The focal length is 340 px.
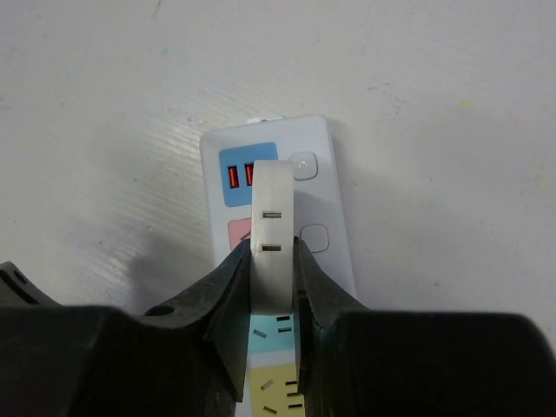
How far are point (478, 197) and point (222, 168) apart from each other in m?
0.160

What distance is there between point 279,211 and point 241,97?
123 millimetres

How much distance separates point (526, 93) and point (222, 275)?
228 millimetres

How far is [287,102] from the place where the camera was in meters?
0.227

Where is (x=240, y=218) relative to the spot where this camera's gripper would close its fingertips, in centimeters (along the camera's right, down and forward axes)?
(-2.0, -1.2, 4.3)

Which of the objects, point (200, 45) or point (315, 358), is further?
point (200, 45)

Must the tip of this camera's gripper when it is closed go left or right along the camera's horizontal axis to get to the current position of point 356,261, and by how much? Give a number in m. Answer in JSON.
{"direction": "right", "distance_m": 0.051}

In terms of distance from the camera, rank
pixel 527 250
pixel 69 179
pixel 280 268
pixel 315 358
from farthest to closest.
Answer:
1. pixel 69 179
2. pixel 527 250
3. pixel 280 268
4. pixel 315 358

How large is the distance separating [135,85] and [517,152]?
25.7 centimetres

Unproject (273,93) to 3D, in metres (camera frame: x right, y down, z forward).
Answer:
(-0.008, -0.076, 0.228)

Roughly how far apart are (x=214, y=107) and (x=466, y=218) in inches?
7.08

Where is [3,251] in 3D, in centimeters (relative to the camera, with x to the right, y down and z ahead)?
(-19.5, 3.1, 23.3)

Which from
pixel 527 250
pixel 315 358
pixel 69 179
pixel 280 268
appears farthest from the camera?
pixel 69 179

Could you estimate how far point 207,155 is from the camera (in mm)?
196

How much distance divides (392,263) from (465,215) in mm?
56

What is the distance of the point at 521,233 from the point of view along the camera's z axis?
21.2 centimetres

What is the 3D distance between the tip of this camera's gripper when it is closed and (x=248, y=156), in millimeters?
67

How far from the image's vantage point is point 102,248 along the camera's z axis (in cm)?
22.8

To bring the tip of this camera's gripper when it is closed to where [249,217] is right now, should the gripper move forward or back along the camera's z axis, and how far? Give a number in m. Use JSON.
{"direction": "forward", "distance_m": 0.043}

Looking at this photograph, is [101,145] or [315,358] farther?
[101,145]

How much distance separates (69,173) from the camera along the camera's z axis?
234 millimetres

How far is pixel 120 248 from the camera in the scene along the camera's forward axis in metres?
0.228

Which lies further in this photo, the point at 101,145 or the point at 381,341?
the point at 101,145

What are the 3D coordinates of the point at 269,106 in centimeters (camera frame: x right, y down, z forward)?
(-1.0, -6.7, 22.8)

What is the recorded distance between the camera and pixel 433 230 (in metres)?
0.216

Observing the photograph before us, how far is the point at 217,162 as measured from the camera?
0.196 m

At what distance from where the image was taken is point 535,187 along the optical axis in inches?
8.40
